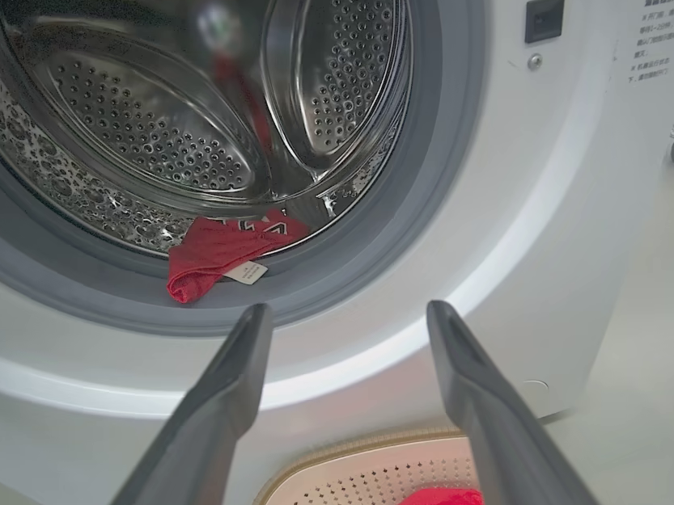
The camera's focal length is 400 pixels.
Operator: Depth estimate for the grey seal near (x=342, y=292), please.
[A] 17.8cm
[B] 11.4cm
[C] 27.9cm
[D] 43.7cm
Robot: [C]
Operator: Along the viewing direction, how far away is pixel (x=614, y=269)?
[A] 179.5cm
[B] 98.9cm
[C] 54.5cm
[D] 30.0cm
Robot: [D]
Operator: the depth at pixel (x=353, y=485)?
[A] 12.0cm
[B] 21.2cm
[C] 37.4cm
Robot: [C]
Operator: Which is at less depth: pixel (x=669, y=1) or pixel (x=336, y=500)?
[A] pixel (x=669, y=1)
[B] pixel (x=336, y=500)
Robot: [A]
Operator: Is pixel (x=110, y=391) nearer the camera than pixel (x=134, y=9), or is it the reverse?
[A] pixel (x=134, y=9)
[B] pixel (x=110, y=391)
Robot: [B]
